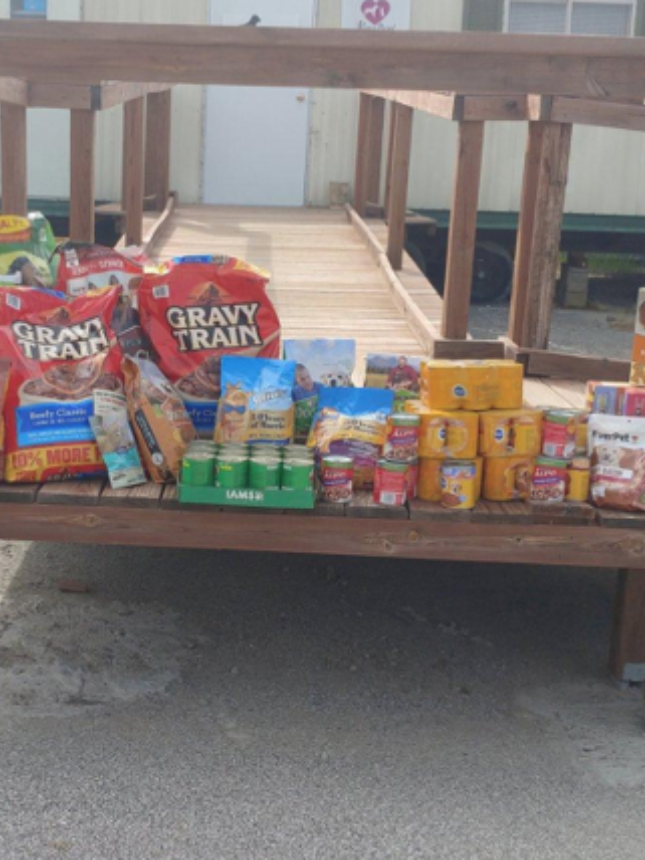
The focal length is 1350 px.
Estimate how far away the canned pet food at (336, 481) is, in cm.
386.5
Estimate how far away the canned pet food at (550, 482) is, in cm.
384.0
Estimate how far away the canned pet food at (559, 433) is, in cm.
385.4
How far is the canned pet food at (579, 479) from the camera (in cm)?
385.5
